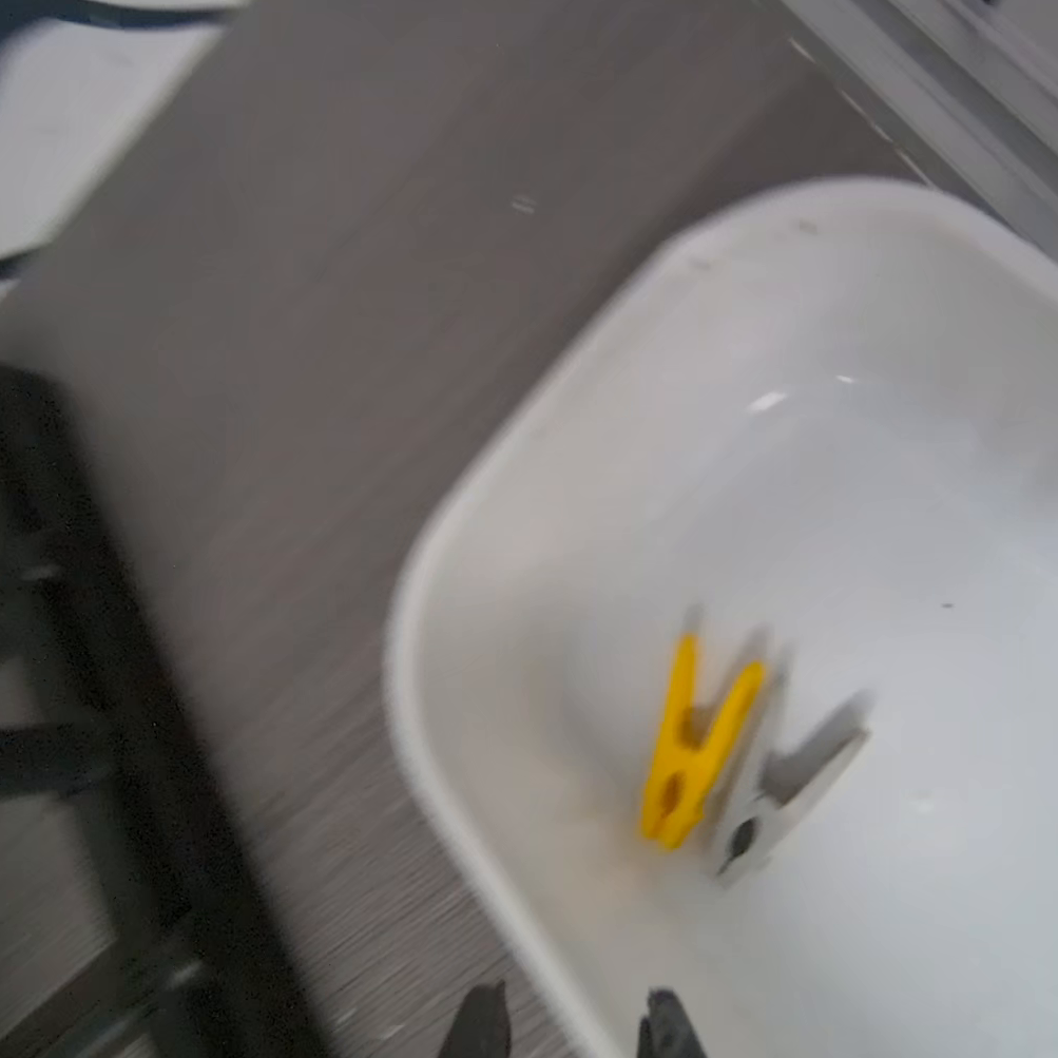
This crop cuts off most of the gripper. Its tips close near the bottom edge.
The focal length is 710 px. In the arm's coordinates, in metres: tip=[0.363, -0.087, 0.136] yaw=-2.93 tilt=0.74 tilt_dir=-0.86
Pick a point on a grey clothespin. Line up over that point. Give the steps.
Grey clothespin: at (803, 809)
Where the gripper would land: (757, 882)
Error right in the image ~ 0.012 m
Error up in the image ~ 0.019 m
Image right, in the arm's axes = (cos(yaw), sin(yaw)) = (cos(-2.93), sin(-2.93)) = (-0.978, -0.210)
Image up, in the arm's axes = (-sin(yaw), cos(yaw)) = (0.210, -0.978)
Move = error right * image right + error up * image up = 0.012 * (-0.978, -0.210) + 0.019 * (0.210, -0.978) = (-0.008, -0.021) m
Goal = tip + move = (0.363, -0.087) + (-0.008, -0.021) = (0.355, -0.108) m
Length of the move = sqrt((-0.008)**2 + (-0.021)**2) = 0.022 m
Already lined up (within 0.02 m)? 0.022 >= 0.02, so no
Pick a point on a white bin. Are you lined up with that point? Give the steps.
White bin: at (1044, 659)
Where the gripper would land: (757, 882)
Error right in the image ~ 0.073 m
Error up in the image ~ 0.056 m
Image right, in the arm's axes = (cos(yaw), sin(yaw)) = (cos(-2.93), sin(-2.93)) = (-0.978, -0.210)
Image up, in the arm's axes = (-sin(yaw), cos(yaw)) = (0.210, -0.978)
Move = error right * image right + error up * image up = 0.073 * (-0.978, -0.210) + 0.056 * (0.210, -0.978) = (-0.060, -0.070) m
Goal = tip + move = (0.363, -0.087) + (-0.060, -0.070) = (0.303, -0.157) m
Length of the move = sqrt((-0.060)**2 + (-0.070)**2) = 0.092 m
Lined up (within 0.02 m)? 0.092 >= 0.02, so no
